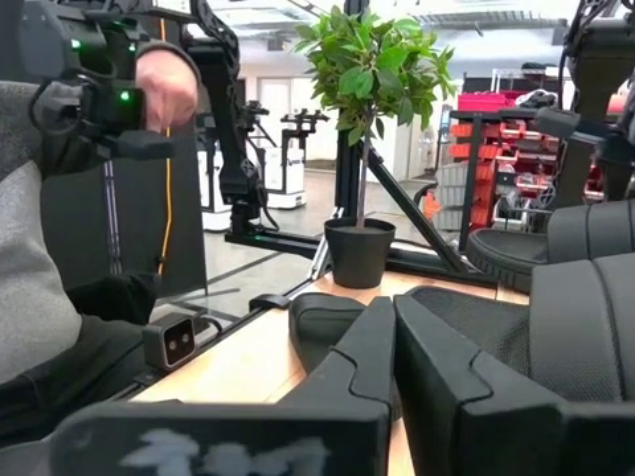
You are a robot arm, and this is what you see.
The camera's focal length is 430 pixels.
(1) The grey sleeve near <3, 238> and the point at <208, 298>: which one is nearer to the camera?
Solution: the grey sleeve near <3, 238>
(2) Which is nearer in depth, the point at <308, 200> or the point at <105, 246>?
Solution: That's the point at <105, 246>.
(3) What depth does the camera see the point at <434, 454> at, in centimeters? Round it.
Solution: Around 7 centimeters.
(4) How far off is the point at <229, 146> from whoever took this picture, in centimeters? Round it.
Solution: The depth is 77 centimeters.
